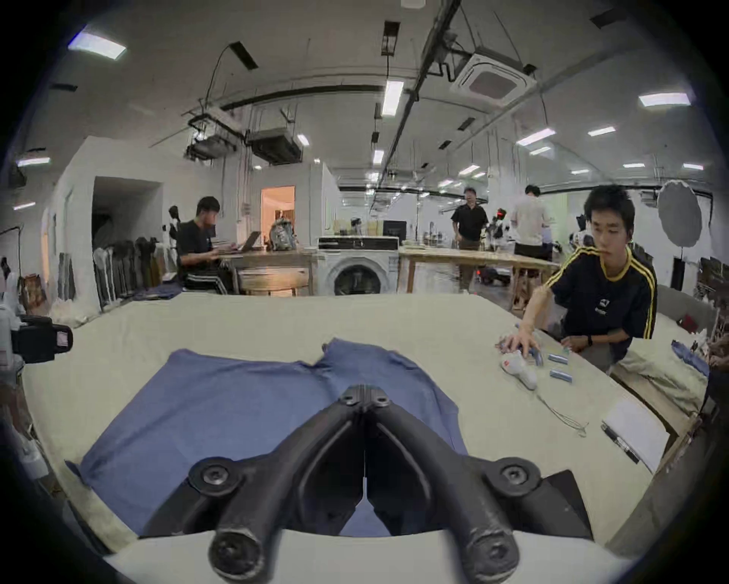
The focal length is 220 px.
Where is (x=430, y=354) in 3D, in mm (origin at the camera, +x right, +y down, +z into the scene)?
(177, 166, 548)

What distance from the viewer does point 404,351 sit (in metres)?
0.568

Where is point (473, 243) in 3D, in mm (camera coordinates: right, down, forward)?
(1713, -757, 3062)

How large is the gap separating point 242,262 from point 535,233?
10.922 feet

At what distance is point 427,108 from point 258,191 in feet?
19.520

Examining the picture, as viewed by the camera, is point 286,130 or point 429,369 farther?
point 286,130

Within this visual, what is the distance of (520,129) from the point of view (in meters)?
4.371

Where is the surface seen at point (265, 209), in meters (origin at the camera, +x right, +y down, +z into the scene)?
(-3.175, -2.657, 6.150)

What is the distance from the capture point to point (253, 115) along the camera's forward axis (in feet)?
13.936

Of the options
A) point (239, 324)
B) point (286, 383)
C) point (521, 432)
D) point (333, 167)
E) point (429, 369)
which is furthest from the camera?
point (333, 167)

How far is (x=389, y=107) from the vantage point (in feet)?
10.289

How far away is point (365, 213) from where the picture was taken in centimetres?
817.4

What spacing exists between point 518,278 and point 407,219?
20.653 feet

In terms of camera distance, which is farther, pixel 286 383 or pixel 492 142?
pixel 492 142

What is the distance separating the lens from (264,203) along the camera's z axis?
6.105 metres

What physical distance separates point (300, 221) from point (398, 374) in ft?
21.017

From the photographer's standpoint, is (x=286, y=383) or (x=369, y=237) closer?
(x=286, y=383)

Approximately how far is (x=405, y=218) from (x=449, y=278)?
429.7cm

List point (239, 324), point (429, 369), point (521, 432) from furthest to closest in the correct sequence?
point (239, 324), point (429, 369), point (521, 432)

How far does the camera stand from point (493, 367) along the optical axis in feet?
1.529

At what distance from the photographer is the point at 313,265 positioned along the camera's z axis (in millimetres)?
1746

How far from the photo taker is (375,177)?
7.875 m

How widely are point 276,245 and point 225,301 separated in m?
0.871
